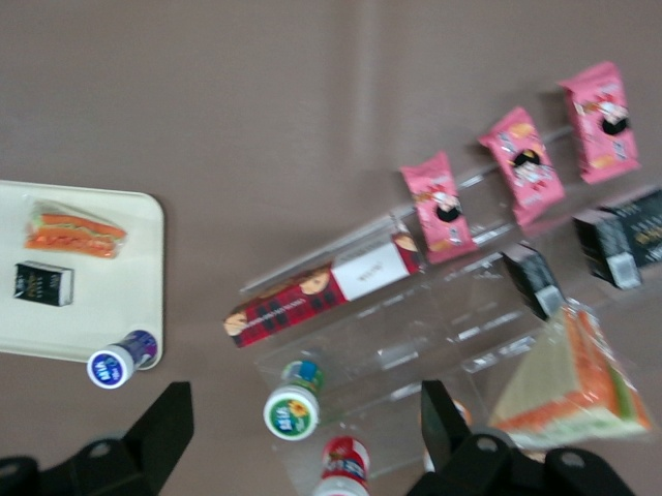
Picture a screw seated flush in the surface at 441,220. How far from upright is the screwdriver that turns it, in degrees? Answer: About 0 degrees.
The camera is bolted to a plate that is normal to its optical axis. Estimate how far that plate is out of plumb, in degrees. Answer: About 80 degrees.
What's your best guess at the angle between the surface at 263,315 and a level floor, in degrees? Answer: About 0 degrees.
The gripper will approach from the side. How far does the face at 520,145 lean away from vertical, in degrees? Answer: About 89 degrees.
